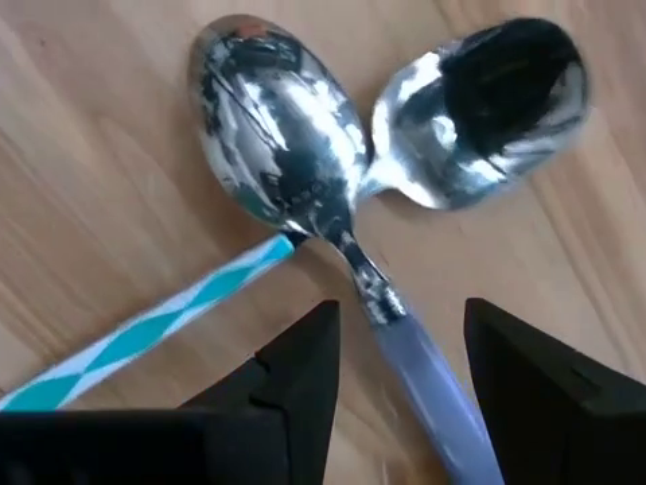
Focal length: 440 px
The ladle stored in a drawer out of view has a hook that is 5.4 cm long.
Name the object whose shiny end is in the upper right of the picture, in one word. Spoon
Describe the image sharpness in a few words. Slightly soft and blurry
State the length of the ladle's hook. The ladle's hook is 5.4 cm long.
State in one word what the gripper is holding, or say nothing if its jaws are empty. Nothing
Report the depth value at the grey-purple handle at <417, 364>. 0.115 metres, roughly.
